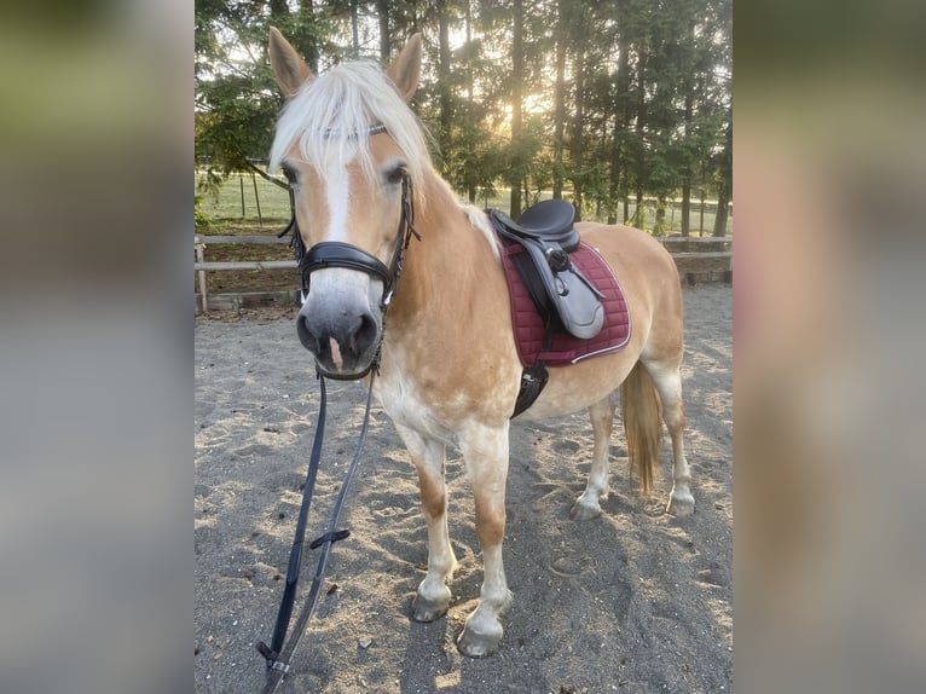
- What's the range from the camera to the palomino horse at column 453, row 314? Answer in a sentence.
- The distance from the camera to the palomino horse at column 453, row 314 is 67.6 inches.
